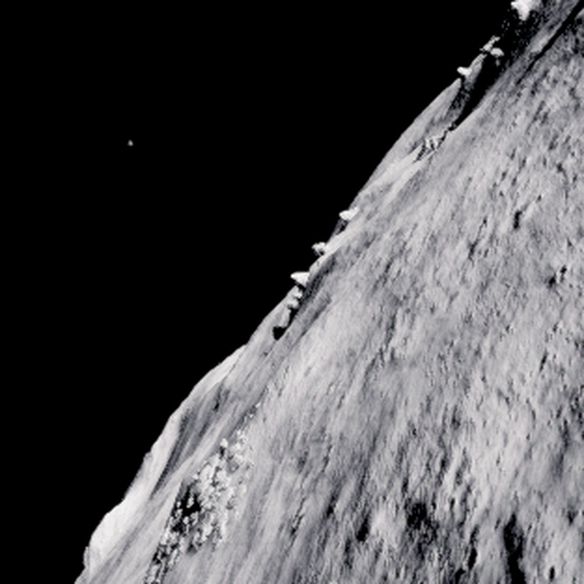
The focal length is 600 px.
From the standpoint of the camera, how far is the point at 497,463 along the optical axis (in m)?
18.5

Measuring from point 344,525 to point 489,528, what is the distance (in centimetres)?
880

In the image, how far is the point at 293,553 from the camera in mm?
26844

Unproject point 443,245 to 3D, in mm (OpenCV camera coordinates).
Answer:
(8816, -2835, 36580)

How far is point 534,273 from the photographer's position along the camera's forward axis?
24362mm

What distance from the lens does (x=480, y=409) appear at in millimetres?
21283

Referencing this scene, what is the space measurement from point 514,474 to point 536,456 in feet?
2.80

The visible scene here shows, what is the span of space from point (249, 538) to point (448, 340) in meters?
15.7

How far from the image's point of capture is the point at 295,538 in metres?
27.7

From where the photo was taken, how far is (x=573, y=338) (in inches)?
761

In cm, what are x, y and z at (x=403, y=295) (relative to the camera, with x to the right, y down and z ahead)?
(654, 17, 3669)

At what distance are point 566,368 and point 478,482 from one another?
4.25 meters

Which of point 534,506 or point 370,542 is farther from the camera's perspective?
point 370,542

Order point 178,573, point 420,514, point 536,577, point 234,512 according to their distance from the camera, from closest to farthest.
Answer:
point 536,577 → point 420,514 → point 234,512 → point 178,573

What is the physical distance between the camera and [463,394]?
75.3 ft

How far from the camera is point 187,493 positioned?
1911 inches

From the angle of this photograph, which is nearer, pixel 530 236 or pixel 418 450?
pixel 418 450

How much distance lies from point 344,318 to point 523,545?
1156 inches

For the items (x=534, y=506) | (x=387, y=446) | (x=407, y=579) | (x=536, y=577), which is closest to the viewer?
(x=536, y=577)

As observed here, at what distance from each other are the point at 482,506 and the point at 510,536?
2014 millimetres

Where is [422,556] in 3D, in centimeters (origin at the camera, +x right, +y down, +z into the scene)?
(379, 786, 1856)

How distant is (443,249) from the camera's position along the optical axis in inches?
1421

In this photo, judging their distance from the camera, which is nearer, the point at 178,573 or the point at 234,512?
the point at 234,512
